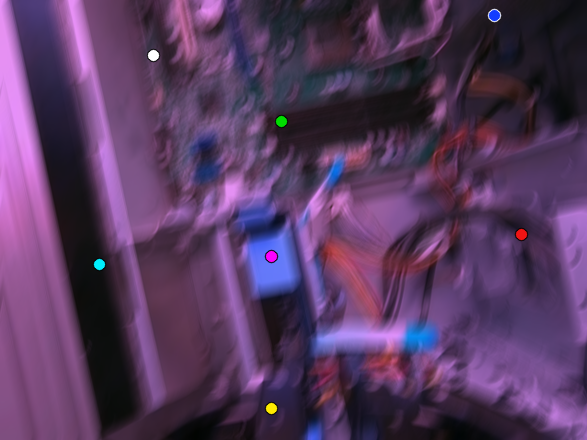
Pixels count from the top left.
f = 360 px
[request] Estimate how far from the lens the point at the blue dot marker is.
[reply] 10.7 in
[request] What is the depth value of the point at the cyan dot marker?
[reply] 5.9 in
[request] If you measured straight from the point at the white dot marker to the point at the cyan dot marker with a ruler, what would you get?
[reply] 9.0 in
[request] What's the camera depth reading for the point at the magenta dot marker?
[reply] 6.6 in
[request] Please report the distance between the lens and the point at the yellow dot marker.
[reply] 3.6 in
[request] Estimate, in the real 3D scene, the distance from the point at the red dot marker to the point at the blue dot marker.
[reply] 6.8 in
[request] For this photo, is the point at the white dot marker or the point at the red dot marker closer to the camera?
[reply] The point at the red dot marker
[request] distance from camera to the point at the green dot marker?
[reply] 11.9 in
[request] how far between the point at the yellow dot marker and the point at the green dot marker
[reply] 9.8 in
